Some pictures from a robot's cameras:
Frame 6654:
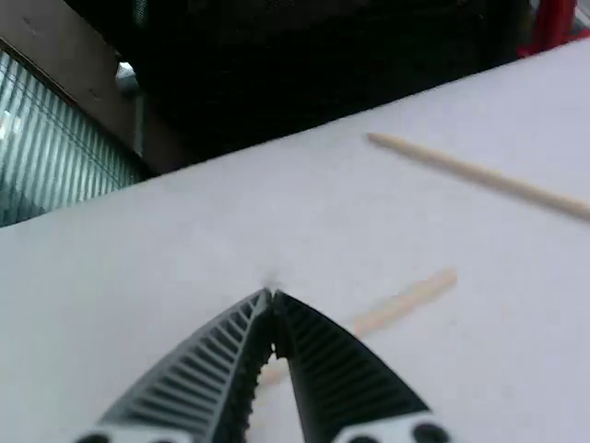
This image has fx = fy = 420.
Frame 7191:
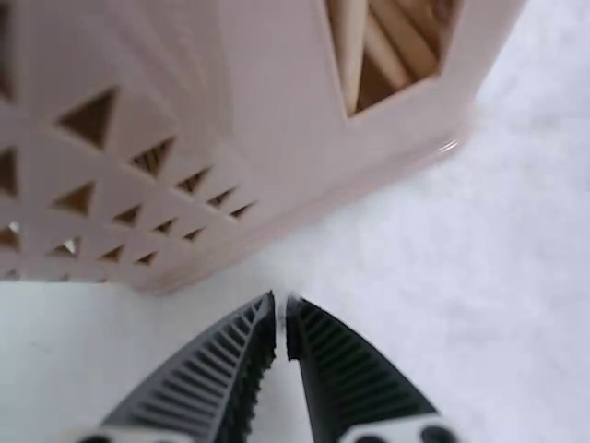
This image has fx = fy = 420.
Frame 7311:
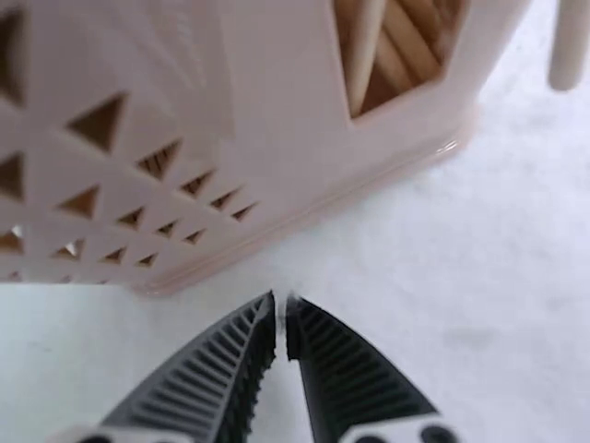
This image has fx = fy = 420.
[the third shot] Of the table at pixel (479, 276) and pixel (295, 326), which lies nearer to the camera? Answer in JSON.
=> {"estimate": "pixel (295, 326)"}
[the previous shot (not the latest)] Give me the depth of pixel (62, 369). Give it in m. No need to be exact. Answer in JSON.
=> {"estimate_m": 0.16}
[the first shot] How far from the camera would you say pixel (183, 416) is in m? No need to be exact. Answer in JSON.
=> {"estimate_m": 0.09}
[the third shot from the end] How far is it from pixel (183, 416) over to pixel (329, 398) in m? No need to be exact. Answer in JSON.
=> {"estimate_m": 0.03}
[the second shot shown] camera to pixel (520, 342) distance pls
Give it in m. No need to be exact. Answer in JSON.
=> {"estimate_m": 0.14}
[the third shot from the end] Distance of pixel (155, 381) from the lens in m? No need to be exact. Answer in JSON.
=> {"estimate_m": 0.09}
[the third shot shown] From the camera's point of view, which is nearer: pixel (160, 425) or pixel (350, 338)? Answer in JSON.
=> {"estimate": "pixel (160, 425)"}
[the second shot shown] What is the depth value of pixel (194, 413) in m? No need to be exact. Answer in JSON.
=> {"estimate_m": 0.08}
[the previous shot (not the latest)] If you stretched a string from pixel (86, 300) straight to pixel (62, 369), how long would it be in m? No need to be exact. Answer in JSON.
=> {"estimate_m": 0.03}
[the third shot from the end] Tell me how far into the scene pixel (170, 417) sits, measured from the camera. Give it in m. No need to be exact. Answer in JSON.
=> {"estimate_m": 0.09}
